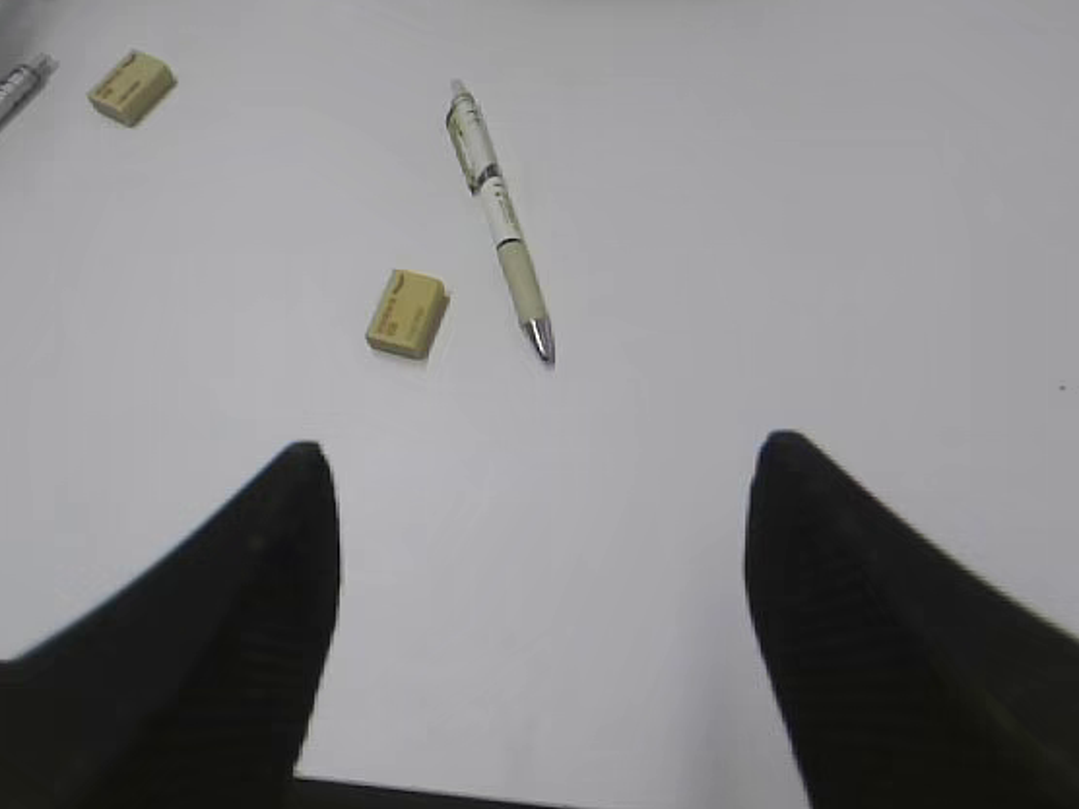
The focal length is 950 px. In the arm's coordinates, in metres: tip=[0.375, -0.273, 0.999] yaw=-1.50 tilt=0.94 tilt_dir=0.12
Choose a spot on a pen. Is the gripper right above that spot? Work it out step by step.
Pen: at (470, 138)
Going straight down, the gripper lands at: (579, 717)
Offset right in the picture ~ -0.042 m
Offset up in the picture ~ 0.234 m
Picture right, in the arm's axes = (cos(yaw), sin(yaw)) = (cos(-1.50), sin(-1.50)) = (0.071, -0.997)
Picture up, in the arm's axes = (-sin(yaw), cos(yaw)) = (0.997, 0.071)
Move = offset right * picture right + offset up * picture up = -0.042 * (0.071, -0.997) + 0.234 * (0.997, 0.071) = (0.230, 0.058) m
New position = tip + move = (0.375, -0.273) + (0.230, 0.058) = (0.605, -0.215) m
Length of the move = sqrt(0.230**2 + 0.058**2) = 0.237 m
Lined up (within 0.02 m)? 0.237 >= 0.02, so no
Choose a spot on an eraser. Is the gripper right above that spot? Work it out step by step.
Eraser: at (402, 328)
Going straight down, the gripper lands at: (579, 717)
Offset right in the picture ~ -0.064 m
Offset up in the picture ~ 0.138 m
Picture right, in the arm's axes = (cos(yaw), sin(yaw)) = (cos(-1.50), sin(-1.50)) = (0.071, -0.997)
Picture up, in the arm's axes = (-sin(yaw), cos(yaw)) = (0.997, 0.071)
Move = offset right * picture right + offset up * picture up = -0.064 * (0.071, -0.997) + 0.138 * (0.997, 0.071) = (0.133, 0.074) m
New position = tip + move = (0.375, -0.273) + (0.133, 0.074) = (0.508, -0.199) m
Length of the move = sqrt(0.133**2 + 0.074**2) = 0.152 m
Lined up (within 0.02 m)? 0.152 >= 0.02, so no
